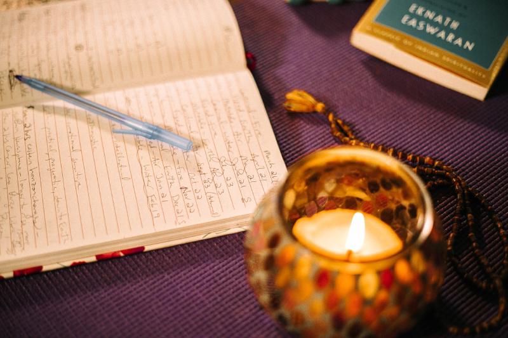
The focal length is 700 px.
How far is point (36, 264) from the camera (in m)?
0.396
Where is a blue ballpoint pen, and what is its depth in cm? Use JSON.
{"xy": [110, 114], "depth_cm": 45.2}
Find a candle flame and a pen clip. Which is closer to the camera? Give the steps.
Candle flame: pixel (356, 233), depth ≈ 35.5 cm
Pen clip: pixel (133, 132), depth ≈ 44.5 cm
Comparison: 35.5 < 44.5
Closer: candle flame
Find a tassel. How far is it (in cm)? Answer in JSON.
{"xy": [303, 103], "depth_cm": 46.5}
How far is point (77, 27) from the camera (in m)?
0.508
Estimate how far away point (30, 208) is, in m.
0.413
